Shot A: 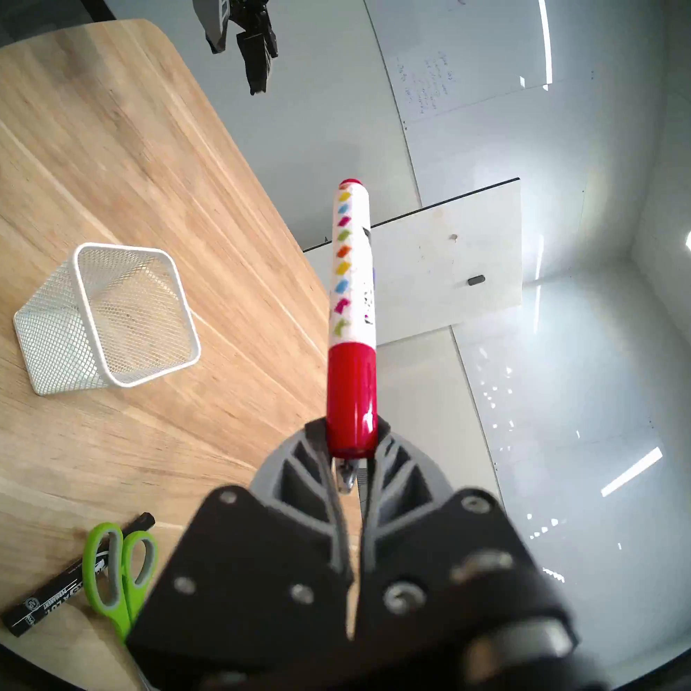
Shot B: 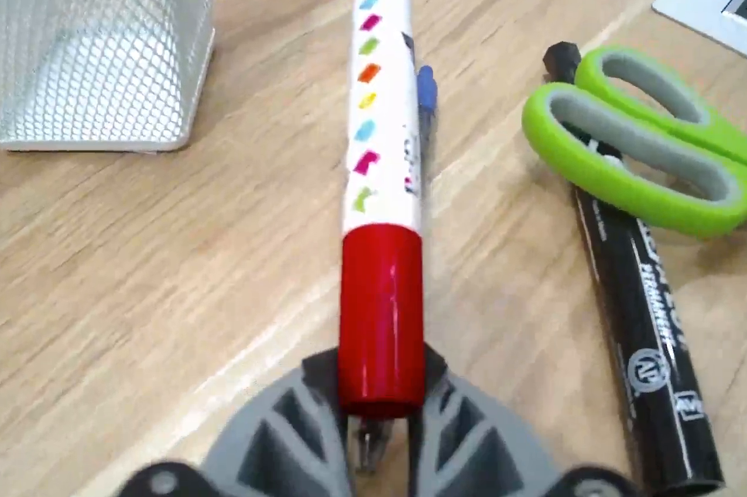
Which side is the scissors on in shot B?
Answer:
right
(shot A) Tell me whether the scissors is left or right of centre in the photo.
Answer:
left
